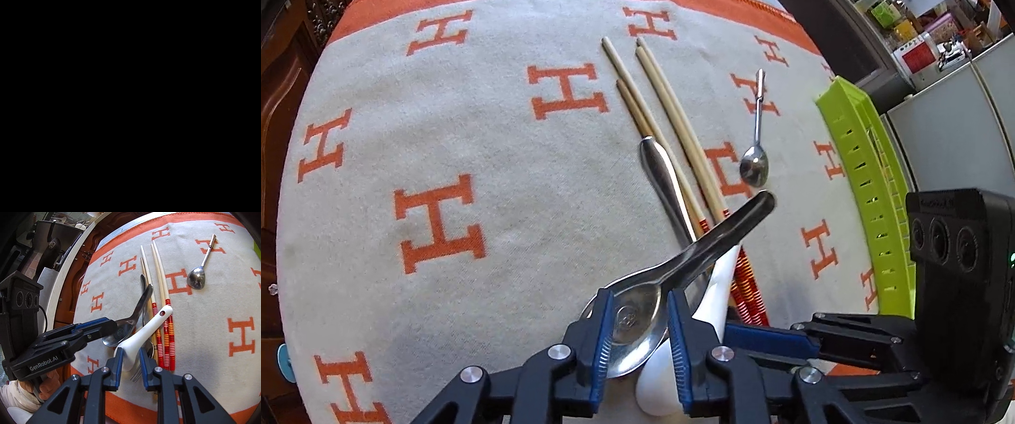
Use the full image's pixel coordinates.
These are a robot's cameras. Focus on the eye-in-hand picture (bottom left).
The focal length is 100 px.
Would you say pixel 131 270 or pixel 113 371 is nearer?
pixel 113 371

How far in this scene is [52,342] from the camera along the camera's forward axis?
76 mm

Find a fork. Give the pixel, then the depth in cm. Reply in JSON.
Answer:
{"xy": [138, 373], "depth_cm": 13.1}

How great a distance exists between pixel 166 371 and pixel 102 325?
0.289ft

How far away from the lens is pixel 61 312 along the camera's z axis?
0.335 metres

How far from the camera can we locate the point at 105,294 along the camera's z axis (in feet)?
0.686

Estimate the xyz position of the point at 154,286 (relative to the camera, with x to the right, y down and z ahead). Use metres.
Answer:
(0.036, -0.057, 0.140)

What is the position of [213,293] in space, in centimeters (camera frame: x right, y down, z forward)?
(10.3, -3.9, 8.8)

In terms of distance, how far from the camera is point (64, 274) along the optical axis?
320 mm

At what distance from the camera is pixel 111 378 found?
0.073 m

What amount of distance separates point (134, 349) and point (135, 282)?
11.4 centimetres

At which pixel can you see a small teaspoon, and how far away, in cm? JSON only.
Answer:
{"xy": [196, 279], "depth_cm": 10.0}

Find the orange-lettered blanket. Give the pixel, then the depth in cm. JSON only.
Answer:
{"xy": [212, 318], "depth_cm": 8.7}

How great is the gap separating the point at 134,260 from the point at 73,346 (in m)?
0.192

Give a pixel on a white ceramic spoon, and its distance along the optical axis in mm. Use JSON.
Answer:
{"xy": [143, 332], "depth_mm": 118}

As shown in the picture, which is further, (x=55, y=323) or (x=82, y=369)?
(x=55, y=323)

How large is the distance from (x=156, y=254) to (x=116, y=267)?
4.19 inches

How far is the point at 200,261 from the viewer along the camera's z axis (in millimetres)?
99

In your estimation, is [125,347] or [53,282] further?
[53,282]

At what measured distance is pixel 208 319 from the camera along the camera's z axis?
0.090 meters

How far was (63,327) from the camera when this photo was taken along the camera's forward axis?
0.140 meters
